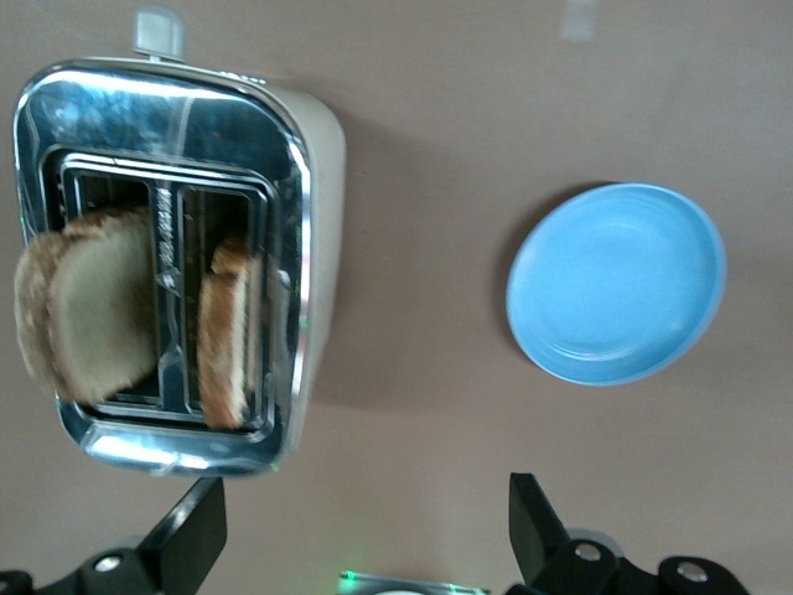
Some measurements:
Tool tip up/down in camera frame to the bread slice seen at (x=224, y=285) ... up
the plate seen at (x=617, y=278) approach-axis distance ahead of gripper (cm) ... 30
pre-approach end effector alignment for the plate seen at (x=617, y=278) (cm) ... right 22 / up 6
tool-frame planar gripper move to the toaster (cm) ... left 8 / up 13
fingertip-to-bread slice seen at (x=224, y=285) lateral offset (cm) ... left 8
